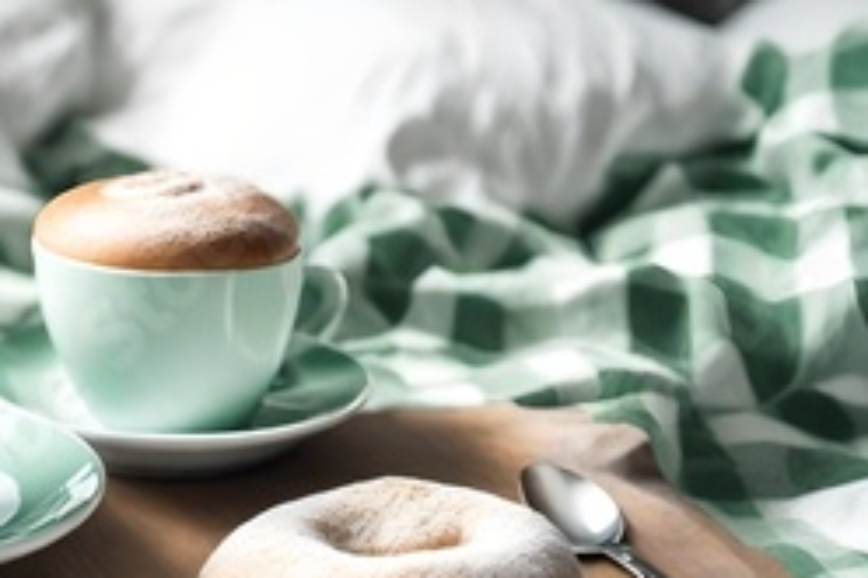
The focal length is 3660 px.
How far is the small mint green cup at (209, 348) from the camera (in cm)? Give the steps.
Endpoints: (38, 299), (346, 311)
Real size ≈ 8.8 cm
Size in pixels = √((346 − 38)² + (311 − 299)²) = 308 px
Distance from the camera = focal length × real size / size in pixels = 3660 × 8.8 / 308 = 104.6 cm
